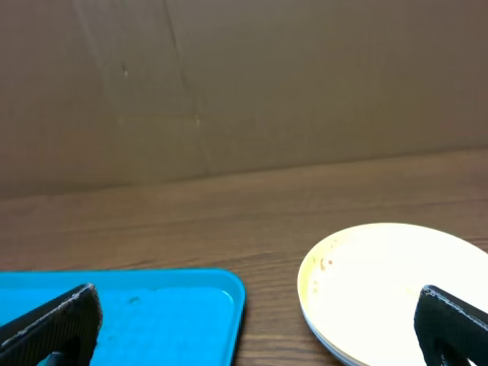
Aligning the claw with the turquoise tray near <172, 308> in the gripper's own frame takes 0.09 m left and 0.20 m down.
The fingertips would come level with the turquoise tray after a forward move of 0.19 m.
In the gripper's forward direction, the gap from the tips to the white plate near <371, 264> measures 0.21 m.
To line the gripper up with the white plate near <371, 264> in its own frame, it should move 0.12 m right and 0.15 m down.
